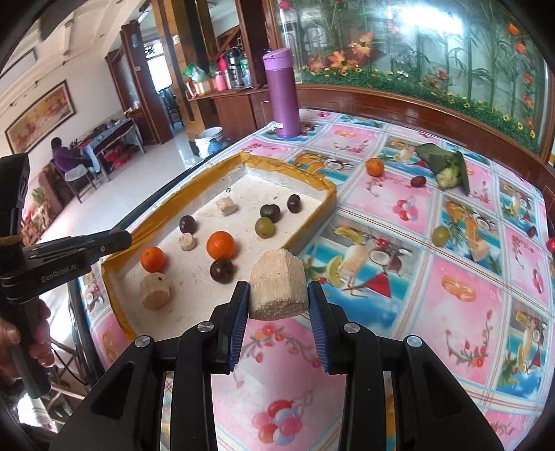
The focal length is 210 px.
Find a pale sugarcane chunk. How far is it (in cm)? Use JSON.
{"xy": [278, 290], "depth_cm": 10.2}
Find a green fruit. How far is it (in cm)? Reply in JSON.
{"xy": [441, 235], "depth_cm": 20.3}
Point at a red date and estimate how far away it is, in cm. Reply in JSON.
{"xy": [418, 181], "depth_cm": 28.6}
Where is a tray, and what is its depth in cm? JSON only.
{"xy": [295, 180], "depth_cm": 30.6}
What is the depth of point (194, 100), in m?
1.73
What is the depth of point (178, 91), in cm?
174.5
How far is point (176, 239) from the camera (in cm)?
29.0
